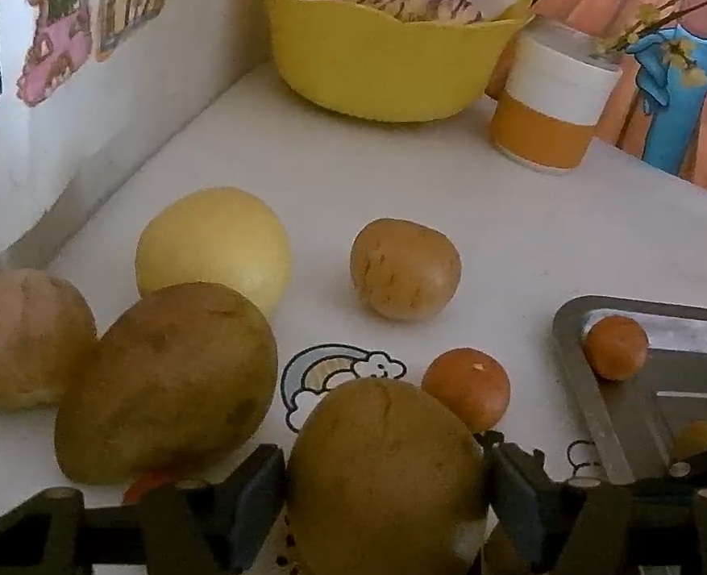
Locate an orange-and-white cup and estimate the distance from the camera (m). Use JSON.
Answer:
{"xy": [551, 103], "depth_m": 0.400}

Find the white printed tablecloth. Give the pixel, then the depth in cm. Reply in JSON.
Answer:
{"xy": [542, 221], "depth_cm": 36.6}

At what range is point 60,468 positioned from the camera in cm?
15.5

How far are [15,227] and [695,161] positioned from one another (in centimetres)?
84.7

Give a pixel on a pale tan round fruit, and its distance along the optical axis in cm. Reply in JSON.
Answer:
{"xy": [18, 337], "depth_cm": 15.3}

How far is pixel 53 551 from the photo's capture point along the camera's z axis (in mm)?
73

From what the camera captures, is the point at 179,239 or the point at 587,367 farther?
the point at 587,367

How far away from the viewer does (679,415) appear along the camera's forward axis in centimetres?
24.2

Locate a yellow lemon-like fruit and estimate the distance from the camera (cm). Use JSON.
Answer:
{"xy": [213, 254], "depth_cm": 19.7}

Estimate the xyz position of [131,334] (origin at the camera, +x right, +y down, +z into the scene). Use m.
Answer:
(-0.060, 0.012, 0.154)

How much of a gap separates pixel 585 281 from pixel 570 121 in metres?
0.148

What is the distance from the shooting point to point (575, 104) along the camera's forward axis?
396 mm

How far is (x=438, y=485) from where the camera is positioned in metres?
0.131

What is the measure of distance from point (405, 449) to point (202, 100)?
32.3 cm

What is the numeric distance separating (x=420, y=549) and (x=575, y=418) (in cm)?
13.1

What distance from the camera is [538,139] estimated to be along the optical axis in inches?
16.43

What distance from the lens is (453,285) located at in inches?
9.80

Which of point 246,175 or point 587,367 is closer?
point 587,367

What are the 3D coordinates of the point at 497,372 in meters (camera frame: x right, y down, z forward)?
(0.052, 0.030, 0.210)

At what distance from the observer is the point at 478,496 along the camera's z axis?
0.136m

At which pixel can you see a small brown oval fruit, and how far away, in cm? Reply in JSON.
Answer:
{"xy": [405, 267], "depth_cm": 23.8}

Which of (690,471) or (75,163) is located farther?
(75,163)

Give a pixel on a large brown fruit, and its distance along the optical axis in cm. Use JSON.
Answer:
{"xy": [385, 492], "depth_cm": 13.1}
